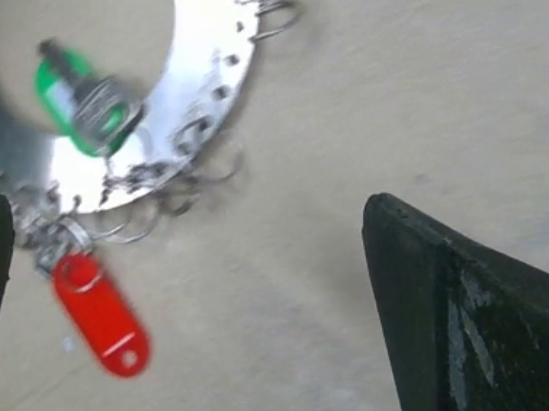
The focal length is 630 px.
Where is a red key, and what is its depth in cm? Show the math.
Location: (86, 291)
Opposite edges: (63, 257), (139, 372)
Span in pixels = √((139 − 63)² + (372 − 257)²) = 138 px
True span ≈ 4.9 cm
Depth = focal length × true span ÷ span in pixels = 630 × 4.9 ÷ 138 = 22.4 cm
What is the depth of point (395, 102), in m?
0.191
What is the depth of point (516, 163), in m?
0.178
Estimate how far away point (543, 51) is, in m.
0.175
